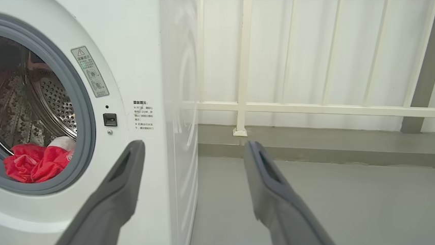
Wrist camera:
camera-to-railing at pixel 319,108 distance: 118.6 cm
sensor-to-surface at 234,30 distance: 110.6 cm
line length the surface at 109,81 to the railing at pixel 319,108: 103.3 cm
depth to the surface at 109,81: 35.7 cm
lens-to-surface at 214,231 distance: 76.6 cm
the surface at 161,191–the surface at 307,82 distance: 100.3 cm
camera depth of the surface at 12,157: 47.1 cm
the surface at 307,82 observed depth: 121.8 cm
